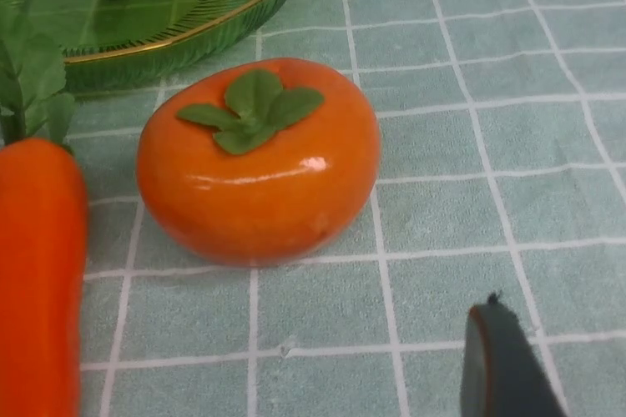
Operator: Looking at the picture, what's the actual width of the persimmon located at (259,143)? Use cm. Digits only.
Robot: 8.6
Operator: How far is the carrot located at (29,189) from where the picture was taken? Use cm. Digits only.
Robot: 27.0
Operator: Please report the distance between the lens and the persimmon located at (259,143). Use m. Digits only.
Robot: 0.249
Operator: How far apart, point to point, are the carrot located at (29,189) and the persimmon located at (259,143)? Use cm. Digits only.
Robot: 8.6
